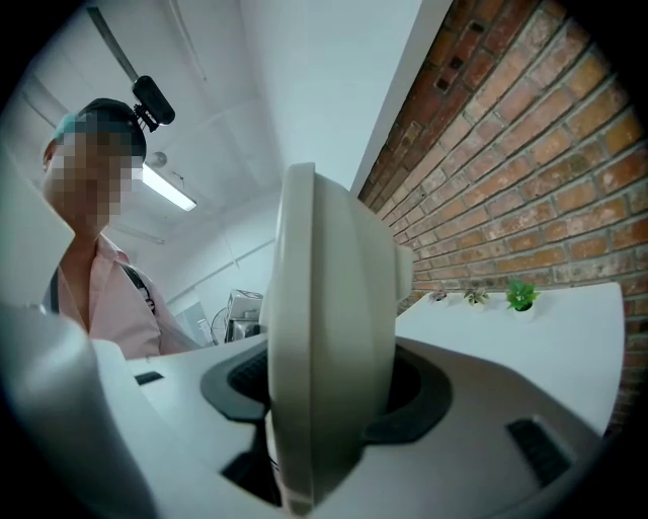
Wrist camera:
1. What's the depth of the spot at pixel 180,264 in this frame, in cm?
The camera is 233.4 cm from the spot at pixel 180,264.
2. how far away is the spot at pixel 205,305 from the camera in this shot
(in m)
About 2.267 m.
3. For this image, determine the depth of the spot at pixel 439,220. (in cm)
Around 48.0 cm.
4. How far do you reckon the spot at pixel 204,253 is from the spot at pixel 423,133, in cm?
Looks like 327.0 cm.
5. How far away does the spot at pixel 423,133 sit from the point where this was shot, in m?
Its depth is about 0.353 m.
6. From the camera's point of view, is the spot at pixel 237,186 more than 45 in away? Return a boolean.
True
